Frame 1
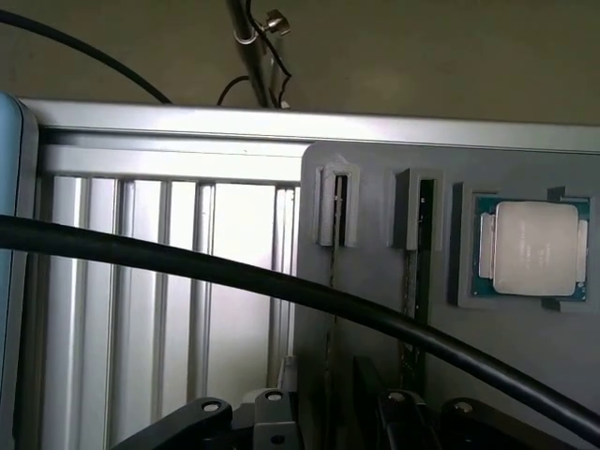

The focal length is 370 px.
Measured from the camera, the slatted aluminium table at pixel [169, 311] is 0.186m away.
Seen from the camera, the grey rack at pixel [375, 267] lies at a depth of 0.177m.
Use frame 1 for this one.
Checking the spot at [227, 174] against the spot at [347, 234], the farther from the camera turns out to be the spot at [227, 174].
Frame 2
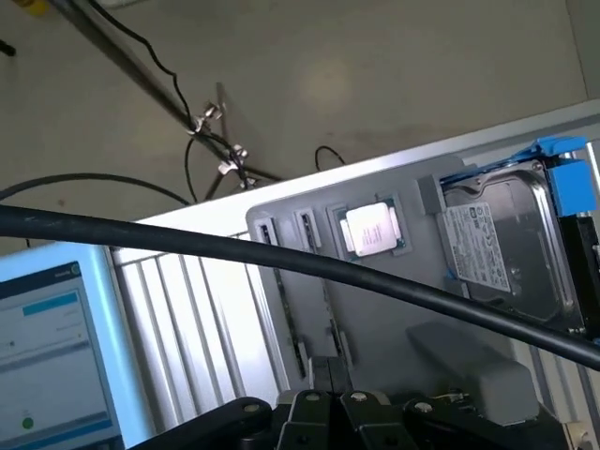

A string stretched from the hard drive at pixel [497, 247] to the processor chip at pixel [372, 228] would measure 0.105m.
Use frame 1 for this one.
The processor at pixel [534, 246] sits 0.163m from the camera.
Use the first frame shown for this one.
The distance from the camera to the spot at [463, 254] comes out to 0.168m.
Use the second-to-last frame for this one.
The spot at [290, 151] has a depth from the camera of 0.186m.
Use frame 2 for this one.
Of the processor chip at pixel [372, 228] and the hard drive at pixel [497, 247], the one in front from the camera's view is the hard drive.
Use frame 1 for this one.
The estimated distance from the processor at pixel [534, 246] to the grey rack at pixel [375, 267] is 0.071m.
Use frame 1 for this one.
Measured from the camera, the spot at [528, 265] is 0.163m away.
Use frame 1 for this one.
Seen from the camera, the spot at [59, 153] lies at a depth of 0.182m.
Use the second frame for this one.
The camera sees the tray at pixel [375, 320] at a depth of 0.337m.
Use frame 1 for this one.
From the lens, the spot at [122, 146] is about 0.186m away.
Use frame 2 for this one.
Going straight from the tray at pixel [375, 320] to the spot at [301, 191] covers 0.136m.
